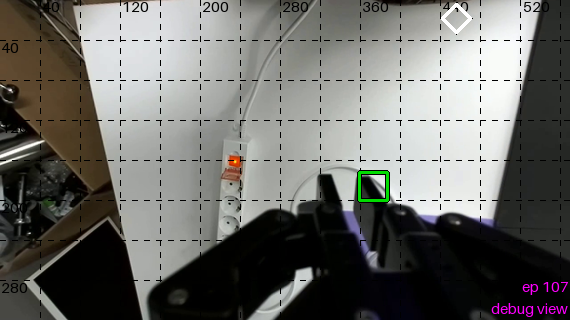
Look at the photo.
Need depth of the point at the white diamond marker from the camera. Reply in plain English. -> Roughly 530 mm from the viewpoint.
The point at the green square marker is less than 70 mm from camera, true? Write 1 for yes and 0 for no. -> 0
